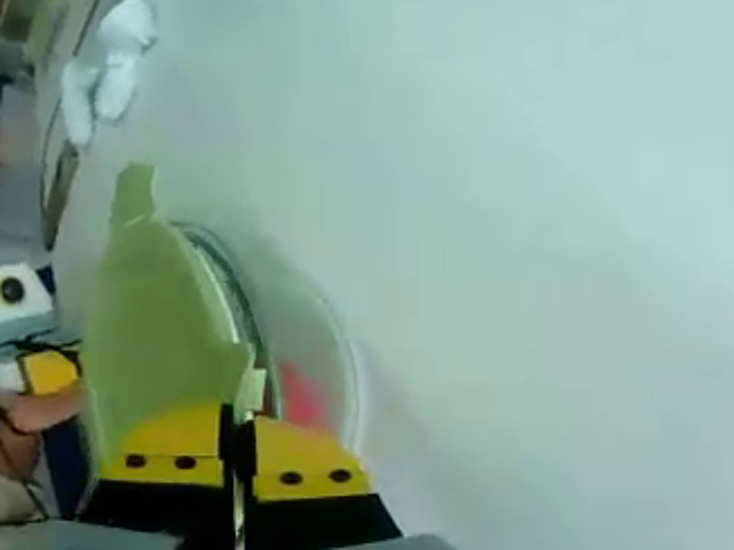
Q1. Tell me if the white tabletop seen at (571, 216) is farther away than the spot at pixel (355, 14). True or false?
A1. False

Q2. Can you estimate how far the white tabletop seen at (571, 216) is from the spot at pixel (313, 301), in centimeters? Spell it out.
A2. Thirteen centimetres

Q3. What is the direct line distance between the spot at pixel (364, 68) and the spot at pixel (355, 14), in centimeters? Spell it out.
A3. Four centimetres

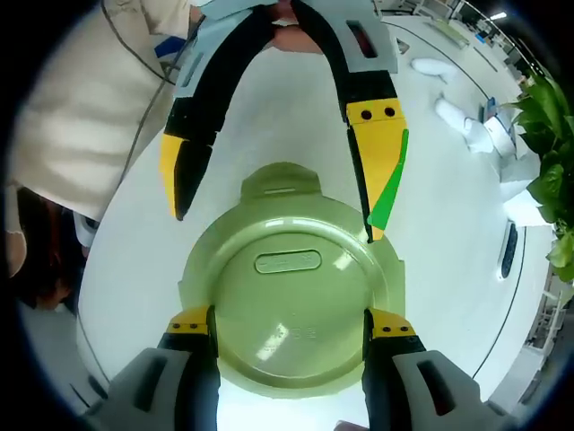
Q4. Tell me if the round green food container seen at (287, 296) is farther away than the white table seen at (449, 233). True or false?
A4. False

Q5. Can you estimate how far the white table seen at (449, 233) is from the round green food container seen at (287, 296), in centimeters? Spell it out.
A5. Twenty-three centimetres

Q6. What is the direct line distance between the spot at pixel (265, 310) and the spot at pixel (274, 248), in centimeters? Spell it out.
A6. Four centimetres

